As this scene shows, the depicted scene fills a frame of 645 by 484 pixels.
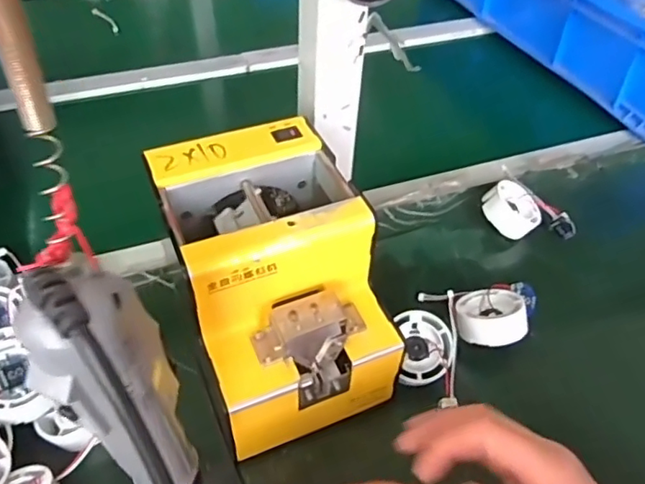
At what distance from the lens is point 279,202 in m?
0.440

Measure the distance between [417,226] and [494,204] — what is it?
0.248 feet

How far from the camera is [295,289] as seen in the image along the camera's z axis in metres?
0.380

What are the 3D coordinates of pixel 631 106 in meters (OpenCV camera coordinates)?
(0.375, -0.164, 0.675)

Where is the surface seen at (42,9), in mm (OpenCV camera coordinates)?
(-527, -439, 1048)

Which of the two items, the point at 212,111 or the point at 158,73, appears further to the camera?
the point at 212,111

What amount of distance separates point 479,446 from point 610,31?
0.586m

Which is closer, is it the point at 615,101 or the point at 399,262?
the point at 399,262

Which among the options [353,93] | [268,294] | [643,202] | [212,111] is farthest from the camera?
[212,111]

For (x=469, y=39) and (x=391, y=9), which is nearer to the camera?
(x=469, y=39)

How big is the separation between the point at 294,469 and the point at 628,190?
0.476 m

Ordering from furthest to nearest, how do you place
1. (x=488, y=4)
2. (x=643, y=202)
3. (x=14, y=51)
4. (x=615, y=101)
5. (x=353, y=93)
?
(x=488, y=4) → (x=615, y=101) → (x=643, y=202) → (x=353, y=93) → (x=14, y=51)

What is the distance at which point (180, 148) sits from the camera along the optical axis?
39.3 cm

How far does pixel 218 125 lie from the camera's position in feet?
4.140

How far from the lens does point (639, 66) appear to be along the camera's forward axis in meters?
0.646

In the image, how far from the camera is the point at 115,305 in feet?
0.595

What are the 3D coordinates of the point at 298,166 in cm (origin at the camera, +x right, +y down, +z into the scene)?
(-1.8, -5.7, 41.9)

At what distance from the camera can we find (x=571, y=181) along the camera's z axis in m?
0.622

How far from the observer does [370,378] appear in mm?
386

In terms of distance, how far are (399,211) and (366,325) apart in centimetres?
20.6

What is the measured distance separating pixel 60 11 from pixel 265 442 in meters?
1.011

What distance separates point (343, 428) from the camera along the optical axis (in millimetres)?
408
